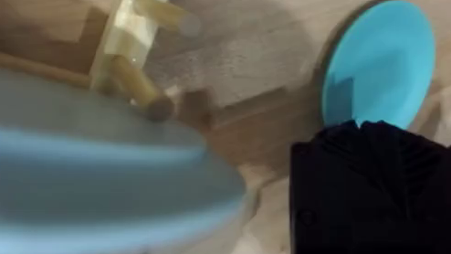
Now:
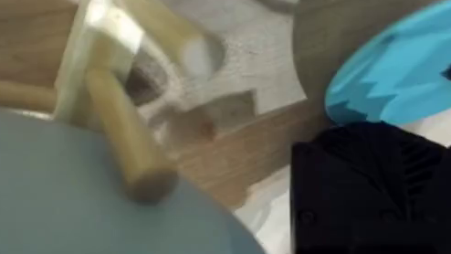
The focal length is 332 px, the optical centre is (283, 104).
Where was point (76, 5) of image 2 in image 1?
[107, 15]
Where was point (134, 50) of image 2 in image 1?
[149, 45]
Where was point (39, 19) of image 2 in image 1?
[82, 24]
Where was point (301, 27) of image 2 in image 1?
[282, 37]
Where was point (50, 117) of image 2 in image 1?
[86, 94]
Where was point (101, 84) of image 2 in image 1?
[124, 64]
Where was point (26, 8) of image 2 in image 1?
[73, 16]
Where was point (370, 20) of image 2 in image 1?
[342, 32]
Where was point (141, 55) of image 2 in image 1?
[153, 54]
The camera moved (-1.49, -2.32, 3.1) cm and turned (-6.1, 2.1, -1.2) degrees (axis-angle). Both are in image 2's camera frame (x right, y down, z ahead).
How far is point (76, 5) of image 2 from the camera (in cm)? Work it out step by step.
Match in image 1: (107, 15)
Lens distortion: small
Without the rotation = (107, 15) rotated by (6.1, -2.1, 1.2) degrees = (87, -31)
Parallax in y = -31 - 5 = -36 px
Pixels from centre = -31 - 104 = -135 px
Depth = (focal length * move down - pixels from centre * move ahead) / parallax = (332 * (-2.32) - (-135) * 3.1) / (-36) = (-770.24 - (-418.5)) / (-36) = -351.74 / (-36) = 9.8 cm
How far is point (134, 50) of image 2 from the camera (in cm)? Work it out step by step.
Match in image 1: (149, 45)
Lens distortion: small
Without the rotation = (149, 45) rotated by (6.1, -2.1, 1.2) degrees = (133, 3)
Parallax in y = 3 - 50 = -47 px
Pixels from centre = 3 - 104 = -101 px
Depth = (focal length * move down - pixels from centre * move ahead) / parallax = (332 * (-2.32) - (-101) * 3.1) / (-47) = (-770.24 - (-313.1)) / (-47) = -457.14 / (-47) = 9.7 cm
